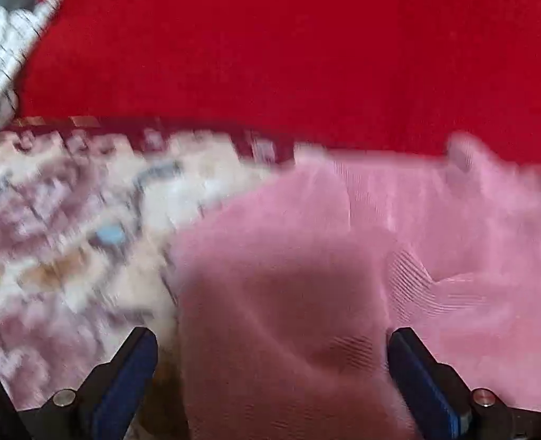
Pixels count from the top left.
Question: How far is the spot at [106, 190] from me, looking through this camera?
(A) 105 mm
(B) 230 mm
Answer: (B)

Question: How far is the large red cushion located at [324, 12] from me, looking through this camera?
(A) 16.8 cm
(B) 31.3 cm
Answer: (B)

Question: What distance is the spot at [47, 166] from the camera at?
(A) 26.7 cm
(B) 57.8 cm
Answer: (A)

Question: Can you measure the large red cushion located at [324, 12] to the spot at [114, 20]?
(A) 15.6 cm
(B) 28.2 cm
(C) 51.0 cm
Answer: (B)

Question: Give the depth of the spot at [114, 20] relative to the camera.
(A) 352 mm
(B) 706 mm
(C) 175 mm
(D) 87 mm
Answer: (A)

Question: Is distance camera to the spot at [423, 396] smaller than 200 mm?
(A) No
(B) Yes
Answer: (B)

